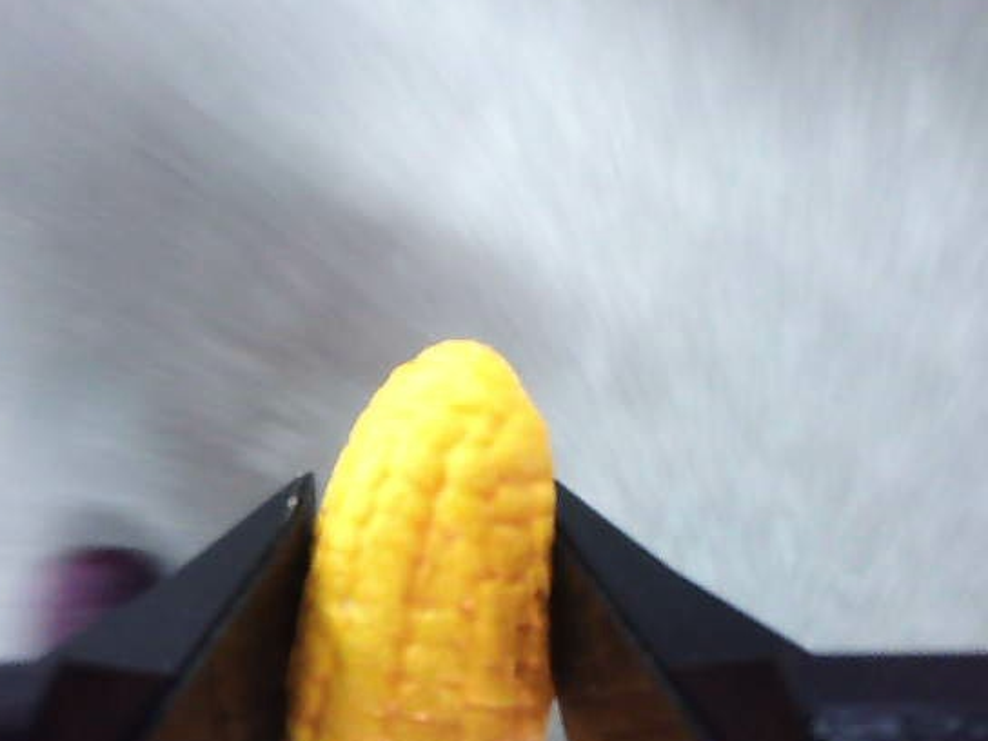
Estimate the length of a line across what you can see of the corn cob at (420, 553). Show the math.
Real size: about 3.0 cm
Edge pixels: (313, 553), (551, 555)
Size in the image = sqrt((551 - 313)^2 + (555 - 553)^2) = 238 px
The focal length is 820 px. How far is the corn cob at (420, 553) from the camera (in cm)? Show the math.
Distance from the camera = focal length * real size / size in the image = 820 * 3.0 / 238 = 10.3 cm
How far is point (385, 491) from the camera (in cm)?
9.9
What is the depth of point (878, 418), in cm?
21.1
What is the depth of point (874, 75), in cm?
21.2
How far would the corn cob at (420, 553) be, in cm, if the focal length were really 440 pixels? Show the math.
Distance from the camera = focal length * real size / size in the image = 440 * 3.0 / 238 = 5.5 cm
